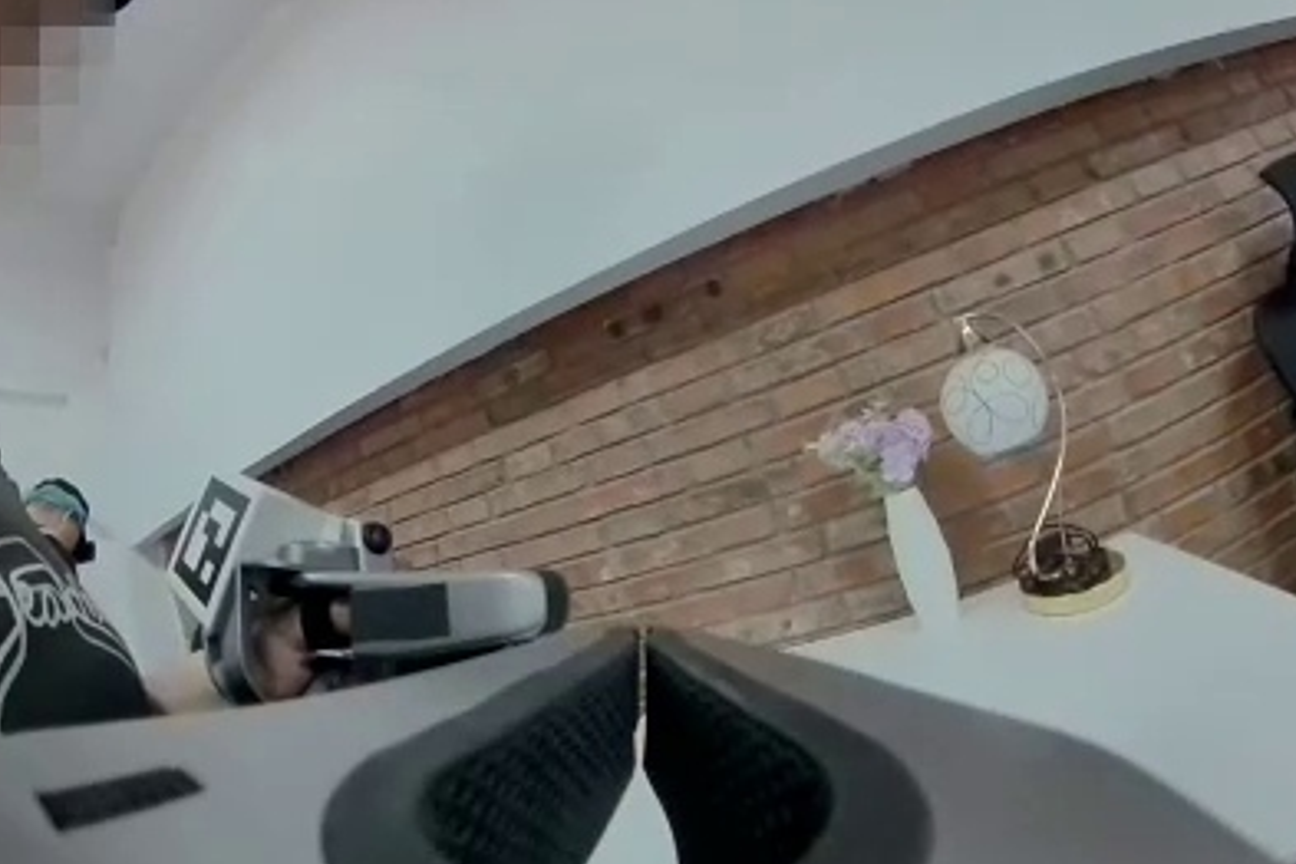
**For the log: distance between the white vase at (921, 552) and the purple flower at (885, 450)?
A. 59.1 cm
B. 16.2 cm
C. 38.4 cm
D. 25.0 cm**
B. 16.2 cm

